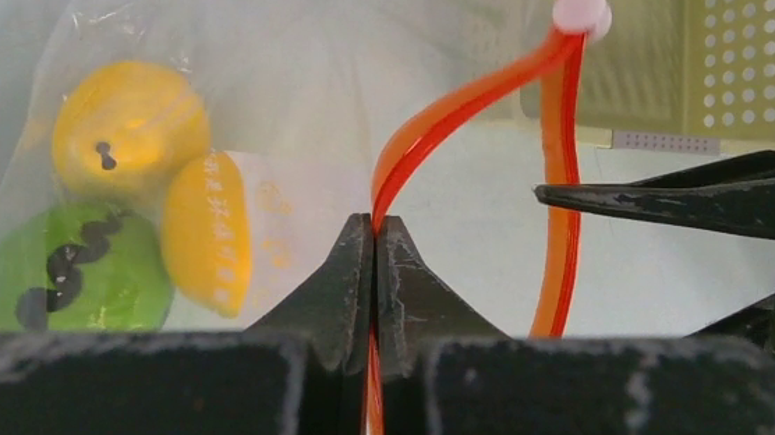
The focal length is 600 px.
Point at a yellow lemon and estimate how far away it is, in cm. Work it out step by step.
Location: (131, 131)
Edge pixels: (62, 178), (187, 85)
Size in pixels = sqrt((187 - 62)^2 + (178 - 85)^2) = 156 px
True size: about 7.2 cm
Depth = focal length * true size / size in pixels = 600 * 7.2 / 156 = 27.7 cm
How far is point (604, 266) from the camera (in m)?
0.432
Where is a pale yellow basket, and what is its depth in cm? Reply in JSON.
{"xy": [690, 67], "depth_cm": 45.0}
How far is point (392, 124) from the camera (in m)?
0.383
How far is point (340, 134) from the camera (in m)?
0.372
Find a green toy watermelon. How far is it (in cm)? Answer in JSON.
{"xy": [74, 276], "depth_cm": 25.6}
